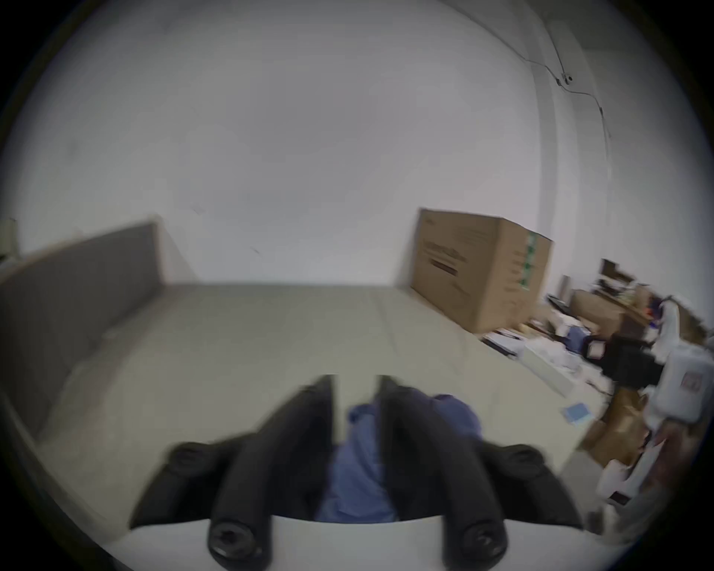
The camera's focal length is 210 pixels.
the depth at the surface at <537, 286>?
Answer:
86.6 centimeters
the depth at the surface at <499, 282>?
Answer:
75.5 centimeters
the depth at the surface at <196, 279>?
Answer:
96.9 centimeters
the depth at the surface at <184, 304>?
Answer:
75.5 centimeters
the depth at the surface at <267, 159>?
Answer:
88.3 centimeters
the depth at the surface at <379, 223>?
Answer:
117.3 centimeters
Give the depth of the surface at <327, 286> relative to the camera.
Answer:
121.5 centimeters
